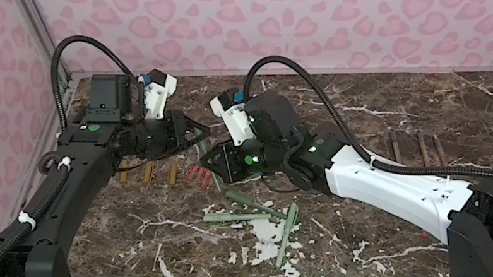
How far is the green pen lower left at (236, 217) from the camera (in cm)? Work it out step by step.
Physical size ≈ 13.7 cm
Edges: (203, 217), (270, 217)
Size in the image = 270 - 203 = 67 px
Focal length ≈ 470 px
Depth = focal length × physical size / size in the image = 470 × 13.7 / 67 = 96.1 cm
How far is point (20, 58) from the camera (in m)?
1.085
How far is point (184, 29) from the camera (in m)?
1.171
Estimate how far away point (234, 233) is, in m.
0.952
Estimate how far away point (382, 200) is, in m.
0.585
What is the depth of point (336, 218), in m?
0.968
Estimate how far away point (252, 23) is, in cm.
115.1
